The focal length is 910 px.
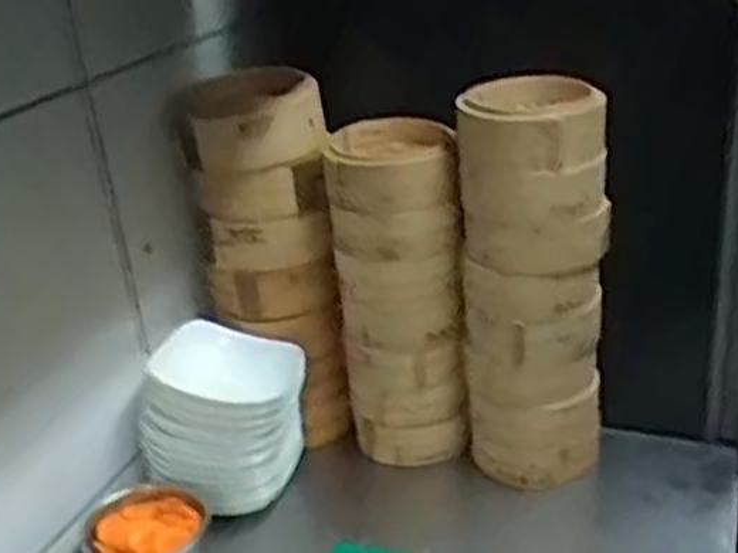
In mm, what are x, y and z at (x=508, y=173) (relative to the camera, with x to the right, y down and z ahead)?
(144, -106, 932)

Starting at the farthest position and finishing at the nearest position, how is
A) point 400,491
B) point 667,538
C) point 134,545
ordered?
point 400,491, point 667,538, point 134,545

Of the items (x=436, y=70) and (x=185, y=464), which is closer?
(x=185, y=464)

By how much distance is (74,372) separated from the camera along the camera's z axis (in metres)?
1.121

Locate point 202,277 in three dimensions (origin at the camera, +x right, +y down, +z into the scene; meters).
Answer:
(-0.209, 0.001, 1.152)

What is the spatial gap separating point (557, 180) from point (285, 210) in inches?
12.42

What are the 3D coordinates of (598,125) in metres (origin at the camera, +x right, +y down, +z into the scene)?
(0.239, -0.158, 0.943)

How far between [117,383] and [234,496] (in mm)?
204

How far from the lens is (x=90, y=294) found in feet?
3.537

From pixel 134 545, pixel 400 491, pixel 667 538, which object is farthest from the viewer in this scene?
pixel 400 491

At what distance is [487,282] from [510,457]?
24.5 cm

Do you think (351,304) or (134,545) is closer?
(134,545)

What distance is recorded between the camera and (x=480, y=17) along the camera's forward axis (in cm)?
100.0

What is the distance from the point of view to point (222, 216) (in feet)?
3.556

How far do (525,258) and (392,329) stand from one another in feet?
0.618

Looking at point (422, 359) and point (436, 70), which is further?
point (436, 70)

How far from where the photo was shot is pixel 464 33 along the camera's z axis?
1.064m

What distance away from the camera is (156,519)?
3.183 ft

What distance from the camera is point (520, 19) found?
0.936 metres

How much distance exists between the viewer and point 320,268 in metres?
1.069

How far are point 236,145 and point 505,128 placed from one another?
1.009 ft

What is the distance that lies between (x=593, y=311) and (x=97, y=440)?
0.622 metres

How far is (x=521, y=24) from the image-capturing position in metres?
0.948
